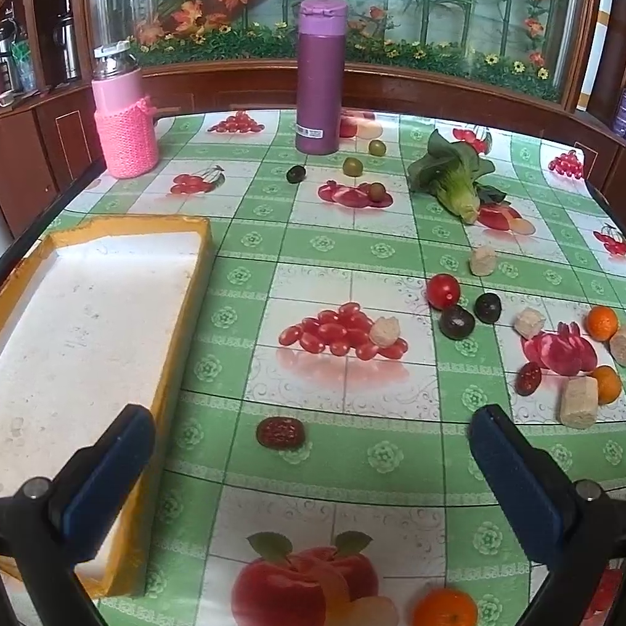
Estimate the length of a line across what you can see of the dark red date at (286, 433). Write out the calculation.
Actual span: about 3.1 cm
Endpoints: (254, 433), (305, 433)
Apparent span = 305 - 254 = 51 px
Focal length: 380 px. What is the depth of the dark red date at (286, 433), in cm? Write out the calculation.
Depth = focal length * actual span / apparent span = 380 * 3.1 / 51 = 23.1 cm
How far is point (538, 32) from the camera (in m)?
0.933
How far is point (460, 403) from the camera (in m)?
0.247
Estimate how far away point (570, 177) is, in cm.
51.9
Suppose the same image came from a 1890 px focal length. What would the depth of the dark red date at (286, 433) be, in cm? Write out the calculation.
Depth = focal length * actual span / apparent span = 1890 * 3.1 / 51 = 114.9 cm
